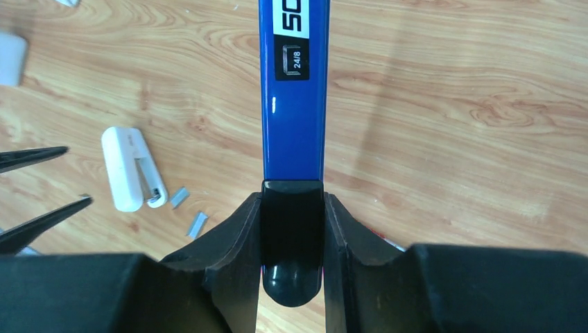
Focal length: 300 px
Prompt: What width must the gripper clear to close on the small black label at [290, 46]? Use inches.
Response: 0.5 in.

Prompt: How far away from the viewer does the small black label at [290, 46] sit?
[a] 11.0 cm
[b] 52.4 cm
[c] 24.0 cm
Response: [a] 11.0 cm

